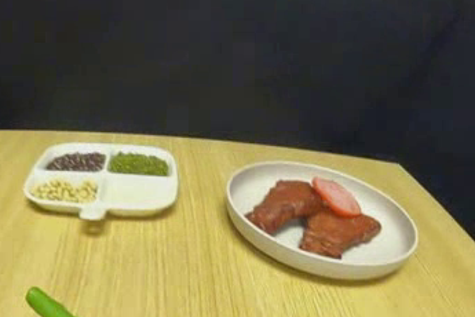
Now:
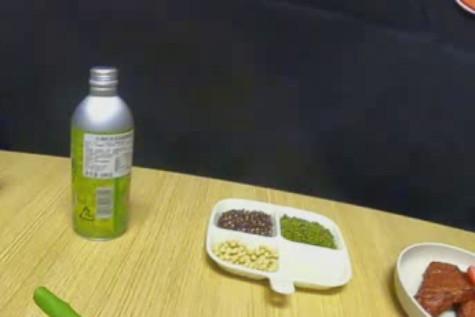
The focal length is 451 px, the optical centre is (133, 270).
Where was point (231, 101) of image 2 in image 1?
[69, 56]
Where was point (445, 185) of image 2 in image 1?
[305, 113]
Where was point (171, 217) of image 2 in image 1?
[4, 168]
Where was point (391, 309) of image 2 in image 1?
[224, 228]
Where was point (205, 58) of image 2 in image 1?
[39, 18]
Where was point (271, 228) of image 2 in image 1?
[100, 164]
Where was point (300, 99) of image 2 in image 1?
[137, 45]
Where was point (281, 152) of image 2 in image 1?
[125, 99]
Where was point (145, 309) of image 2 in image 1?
out of view
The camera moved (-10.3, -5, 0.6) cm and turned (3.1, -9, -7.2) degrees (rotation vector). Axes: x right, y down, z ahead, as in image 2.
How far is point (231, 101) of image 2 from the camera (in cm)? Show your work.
Match in image 1: (69, 56)
Lens distortion: too large to triangulate
Estimated depth ≈ 62.7 cm
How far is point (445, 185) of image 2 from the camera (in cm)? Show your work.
Match in image 1: (305, 113)
Lens distortion: too large to triangulate
Estimated depth ≈ 58.5 cm
